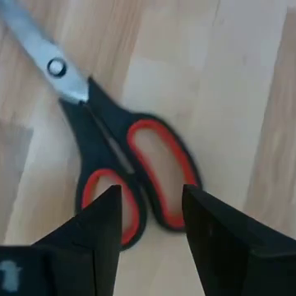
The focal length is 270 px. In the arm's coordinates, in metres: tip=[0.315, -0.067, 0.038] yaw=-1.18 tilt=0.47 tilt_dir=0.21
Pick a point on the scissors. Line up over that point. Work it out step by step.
Scissors: at (129, 178)
Spot straight below the gripper: (142, 192)
Error right in the picture ≈ -0.007 m
Error up in the picture ≈ 0.008 m
Picture right, in the arm's axes = (cos(yaw), sin(yaw)) = (cos(-1.18), sin(-1.18)) = (0.381, -0.925)
Picture up, in the arm's axes = (-sin(yaw), cos(yaw)) = (0.925, 0.381)
Move = error right · picture right + error up · picture up = -0.007 · (0.381, -0.925) + 0.008 · (0.925, 0.381) = (0.005, 0.010) m
New position = tip + move = (0.315, -0.067) + (0.005, 0.010) = (0.320, -0.057) m
Distance to move = √(0.005² + 0.010²) = 0.011 m
Lined up to begin with (within 0.02 m)? 0.011 < 0.02, so yes
